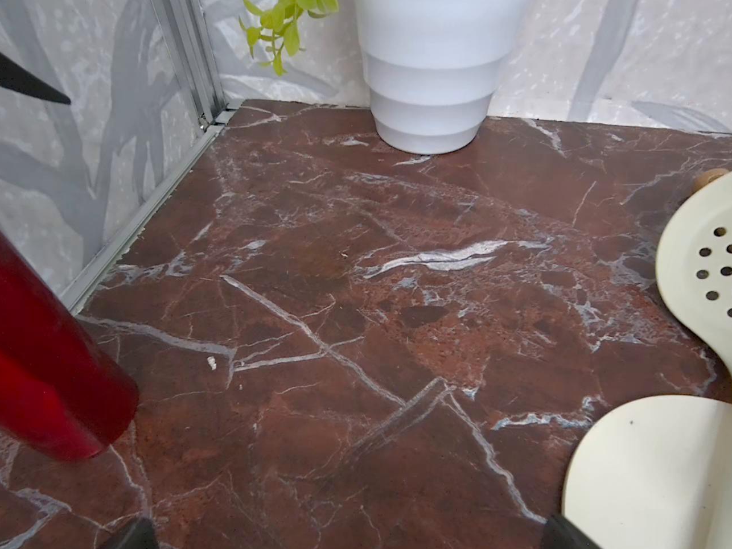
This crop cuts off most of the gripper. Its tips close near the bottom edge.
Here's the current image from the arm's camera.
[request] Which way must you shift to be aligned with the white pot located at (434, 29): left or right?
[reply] right
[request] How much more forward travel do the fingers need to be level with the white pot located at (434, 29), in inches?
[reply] 9.1
